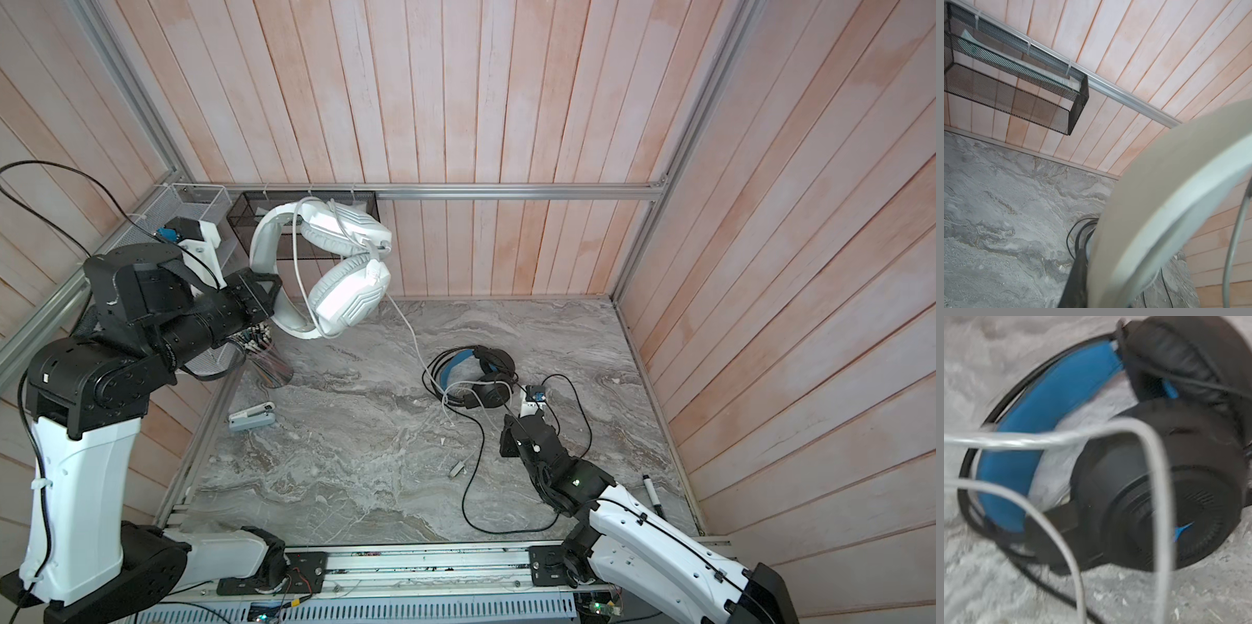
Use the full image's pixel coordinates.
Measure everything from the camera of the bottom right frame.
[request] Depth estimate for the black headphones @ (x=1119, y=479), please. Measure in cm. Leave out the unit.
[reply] 20.0
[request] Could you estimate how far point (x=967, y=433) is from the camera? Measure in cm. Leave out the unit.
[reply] 39.9
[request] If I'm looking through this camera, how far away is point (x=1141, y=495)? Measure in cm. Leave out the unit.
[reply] 19.6
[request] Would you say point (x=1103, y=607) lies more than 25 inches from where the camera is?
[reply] no
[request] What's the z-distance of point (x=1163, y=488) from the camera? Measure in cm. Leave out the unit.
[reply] 19.2
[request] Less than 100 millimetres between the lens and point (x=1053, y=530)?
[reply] no
